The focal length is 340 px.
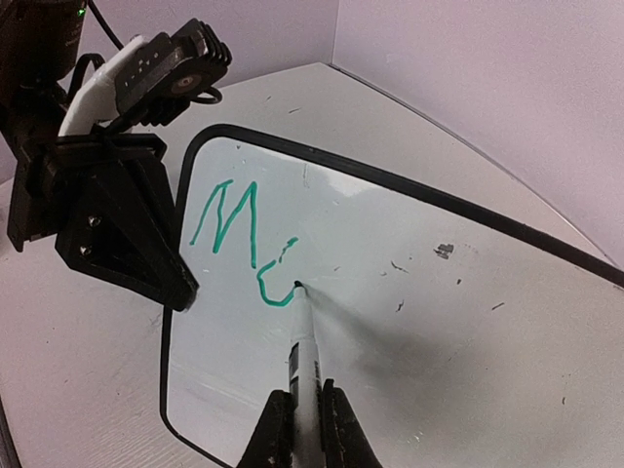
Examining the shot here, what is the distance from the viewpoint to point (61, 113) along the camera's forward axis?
146mm

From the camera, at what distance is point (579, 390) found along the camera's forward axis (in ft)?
0.332

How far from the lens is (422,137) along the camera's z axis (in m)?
0.508

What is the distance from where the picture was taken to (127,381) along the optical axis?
0.243m

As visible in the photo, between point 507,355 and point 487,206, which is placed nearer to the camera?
point 507,355

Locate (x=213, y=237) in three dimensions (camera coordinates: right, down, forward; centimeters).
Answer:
(-4.0, 0.1, 14.3)

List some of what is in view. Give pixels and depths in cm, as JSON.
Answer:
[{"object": "marker", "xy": [307, 356], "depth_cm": 9.6}]

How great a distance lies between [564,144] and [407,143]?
259mm

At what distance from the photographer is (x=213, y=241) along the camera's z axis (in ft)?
0.470

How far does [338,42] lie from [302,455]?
2.639 ft

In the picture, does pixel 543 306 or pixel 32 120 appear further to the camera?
pixel 32 120

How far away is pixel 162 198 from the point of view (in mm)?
158

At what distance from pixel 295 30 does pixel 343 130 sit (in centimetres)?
31.3

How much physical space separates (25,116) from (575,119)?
61.1cm

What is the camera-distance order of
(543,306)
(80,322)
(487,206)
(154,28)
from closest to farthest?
(543,306)
(80,322)
(487,206)
(154,28)

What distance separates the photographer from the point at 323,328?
0.135m

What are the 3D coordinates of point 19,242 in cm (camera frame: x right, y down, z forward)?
(-14.4, 0.4, 12.7)

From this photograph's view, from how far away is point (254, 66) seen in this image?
2.082ft
